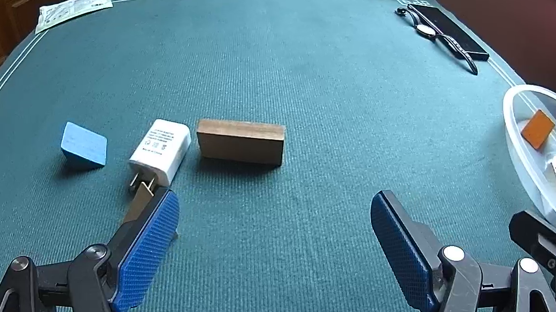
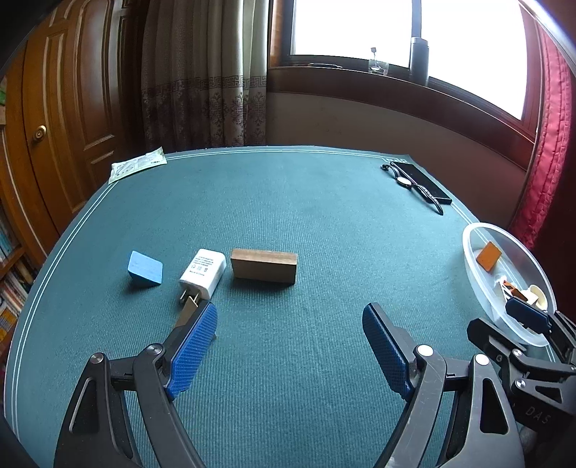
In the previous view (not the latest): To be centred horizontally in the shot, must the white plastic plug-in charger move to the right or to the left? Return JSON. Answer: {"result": "right"}
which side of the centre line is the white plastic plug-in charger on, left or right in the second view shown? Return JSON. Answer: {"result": "left"}
